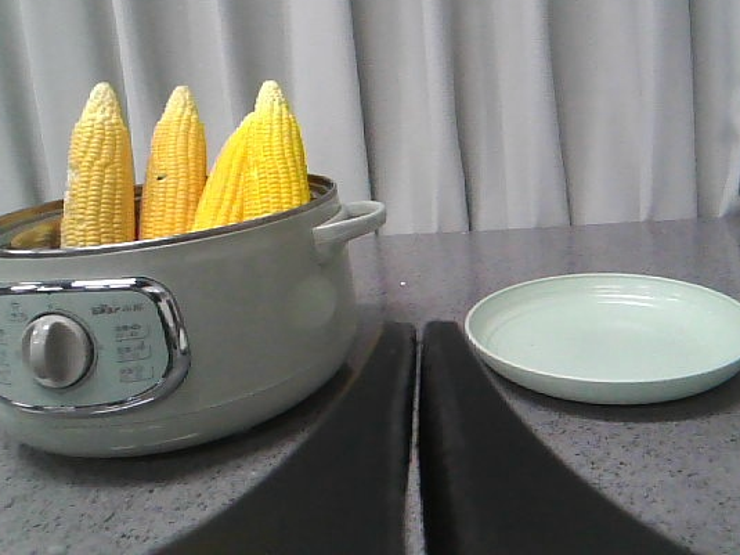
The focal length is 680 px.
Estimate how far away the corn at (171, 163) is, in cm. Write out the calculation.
Physical size ≈ 4.3 cm
Endpoints: (148, 160), (205, 169)
Apparent size = √((205 - 148)² + (169 - 160)²) = 58 px
Depth = focal length × physical size / apparent size = 680 × 4.3 / 58 = 50.4 cm
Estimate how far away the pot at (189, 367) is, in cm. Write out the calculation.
Physical size ≈ 11.9 cm
Endpoints: (177, 236), (197, 443)
Apparent size = √((197 - 177)² + (443 - 236)²) = 208 px
Depth = focal length × physical size / apparent size = 680 × 11.9 / 208 = 38.9 cm
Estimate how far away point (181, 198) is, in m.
0.53
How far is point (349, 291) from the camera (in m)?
0.48
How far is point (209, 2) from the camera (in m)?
0.85
